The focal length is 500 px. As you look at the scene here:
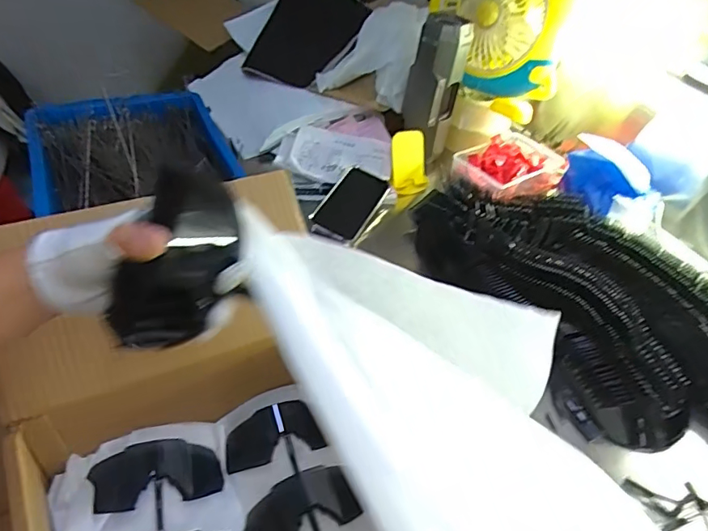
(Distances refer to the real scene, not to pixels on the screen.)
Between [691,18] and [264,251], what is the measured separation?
0.994m

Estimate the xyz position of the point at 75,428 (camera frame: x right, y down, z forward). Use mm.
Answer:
(-259, 152, 468)

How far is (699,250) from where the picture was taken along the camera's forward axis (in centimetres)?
82.5

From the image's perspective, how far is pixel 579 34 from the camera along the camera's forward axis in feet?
3.081

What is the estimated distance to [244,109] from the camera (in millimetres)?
933

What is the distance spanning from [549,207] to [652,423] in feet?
1.152

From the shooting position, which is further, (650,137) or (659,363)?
(650,137)

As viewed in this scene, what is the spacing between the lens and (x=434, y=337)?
46.5 centimetres

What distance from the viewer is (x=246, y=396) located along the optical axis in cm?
56.1

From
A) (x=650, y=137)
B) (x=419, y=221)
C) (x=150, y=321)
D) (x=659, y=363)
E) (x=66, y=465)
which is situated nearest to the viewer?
(x=150, y=321)

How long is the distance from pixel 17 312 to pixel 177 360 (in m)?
0.161

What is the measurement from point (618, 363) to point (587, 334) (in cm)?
4.4

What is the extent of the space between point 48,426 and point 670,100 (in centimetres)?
119.3

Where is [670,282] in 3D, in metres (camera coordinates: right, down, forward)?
(0.419, 0.023, 0.662)

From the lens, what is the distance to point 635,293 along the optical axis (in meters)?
0.663

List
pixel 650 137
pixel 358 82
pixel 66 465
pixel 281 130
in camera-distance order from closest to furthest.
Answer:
pixel 66 465 → pixel 281 130 → pixel 358 82 → pixel 650 137

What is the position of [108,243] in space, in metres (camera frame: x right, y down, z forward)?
(-0.145, -0.013, 0.296)

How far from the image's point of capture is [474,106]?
3.087 ft

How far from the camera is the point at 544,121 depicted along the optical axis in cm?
107.8

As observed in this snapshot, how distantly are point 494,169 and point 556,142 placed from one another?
25.3 centimetres

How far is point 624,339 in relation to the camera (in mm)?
571

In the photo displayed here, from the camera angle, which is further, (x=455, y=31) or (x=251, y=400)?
(x=455, y=31)

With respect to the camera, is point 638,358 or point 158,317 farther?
point 638,358
